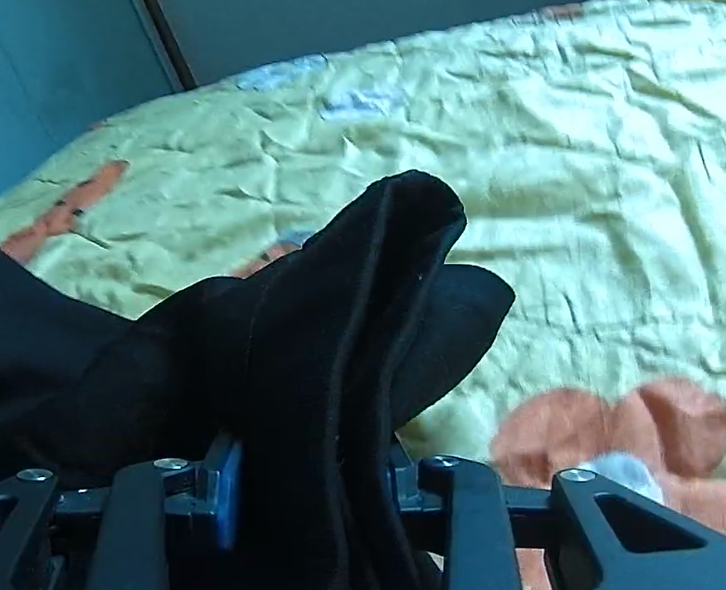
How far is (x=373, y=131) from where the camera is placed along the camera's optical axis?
1.355ft

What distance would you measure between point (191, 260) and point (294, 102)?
0.24 m

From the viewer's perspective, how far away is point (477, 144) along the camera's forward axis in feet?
1.14

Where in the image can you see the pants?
[347, 314]

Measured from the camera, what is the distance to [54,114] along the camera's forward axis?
110.1 centimetres

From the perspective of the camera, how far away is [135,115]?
68.4cm

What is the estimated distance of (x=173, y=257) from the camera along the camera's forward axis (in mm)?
357

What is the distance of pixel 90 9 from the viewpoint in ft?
3.94

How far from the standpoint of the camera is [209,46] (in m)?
1.44

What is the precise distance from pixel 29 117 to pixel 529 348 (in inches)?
44.84

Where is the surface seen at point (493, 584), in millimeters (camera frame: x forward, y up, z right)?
(65, -33, 15)

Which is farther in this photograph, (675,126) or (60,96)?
(60,96)

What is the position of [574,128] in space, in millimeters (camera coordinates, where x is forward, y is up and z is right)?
(328, 93, 121)

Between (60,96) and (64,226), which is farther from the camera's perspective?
(60,96)

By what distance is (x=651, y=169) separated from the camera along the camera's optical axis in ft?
0.90

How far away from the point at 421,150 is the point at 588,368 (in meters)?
0.21

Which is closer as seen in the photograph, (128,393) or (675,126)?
(128,393)

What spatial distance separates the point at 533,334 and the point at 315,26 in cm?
129.9
